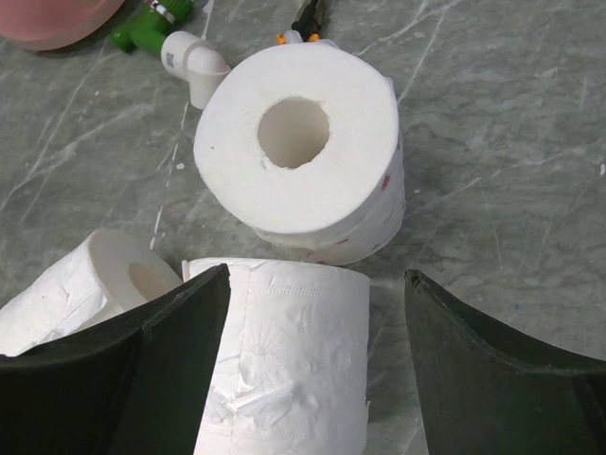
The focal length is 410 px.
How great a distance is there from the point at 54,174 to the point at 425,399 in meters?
0.402

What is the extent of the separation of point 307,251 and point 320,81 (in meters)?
0.094

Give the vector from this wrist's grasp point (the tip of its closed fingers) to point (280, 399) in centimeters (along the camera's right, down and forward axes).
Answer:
(-1.4, 6.2, 4.4)

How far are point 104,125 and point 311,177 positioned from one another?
279mm

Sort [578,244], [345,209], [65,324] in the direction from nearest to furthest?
[345,209], [65,324], [578,244]

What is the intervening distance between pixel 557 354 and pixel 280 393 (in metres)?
0.145

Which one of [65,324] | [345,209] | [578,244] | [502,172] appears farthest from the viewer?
[502,172]

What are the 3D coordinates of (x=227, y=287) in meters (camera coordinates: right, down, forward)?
(-0.027, 0.022, 0.152)

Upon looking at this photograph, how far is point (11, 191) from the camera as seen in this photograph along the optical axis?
406mm

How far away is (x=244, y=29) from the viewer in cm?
38.1

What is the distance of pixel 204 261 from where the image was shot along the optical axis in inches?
8.81

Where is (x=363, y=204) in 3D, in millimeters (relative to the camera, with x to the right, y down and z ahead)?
(29, -11, 198)

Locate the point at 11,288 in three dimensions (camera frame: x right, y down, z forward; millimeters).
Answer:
(-258, 54, 380)

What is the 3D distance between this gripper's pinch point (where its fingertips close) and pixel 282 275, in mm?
57

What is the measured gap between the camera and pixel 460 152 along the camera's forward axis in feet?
0.996

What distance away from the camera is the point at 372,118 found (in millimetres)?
205

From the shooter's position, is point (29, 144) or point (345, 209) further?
point (29, 144)

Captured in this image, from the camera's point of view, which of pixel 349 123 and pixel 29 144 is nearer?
pixel 349 123

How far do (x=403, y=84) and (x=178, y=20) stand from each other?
0.221m

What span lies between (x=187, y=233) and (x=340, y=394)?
7.78 inches

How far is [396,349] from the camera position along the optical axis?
0.284m

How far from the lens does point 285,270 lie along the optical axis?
205 mm

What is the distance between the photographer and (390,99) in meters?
0.205

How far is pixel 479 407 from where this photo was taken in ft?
0.237

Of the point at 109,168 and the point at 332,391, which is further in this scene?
the point at 109,168

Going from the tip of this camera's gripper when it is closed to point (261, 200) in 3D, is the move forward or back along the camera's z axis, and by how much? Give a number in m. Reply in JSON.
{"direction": "forward", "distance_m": 0.060}

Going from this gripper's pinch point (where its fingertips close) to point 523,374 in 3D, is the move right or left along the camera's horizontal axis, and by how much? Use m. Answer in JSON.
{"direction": "right", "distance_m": 0.027}
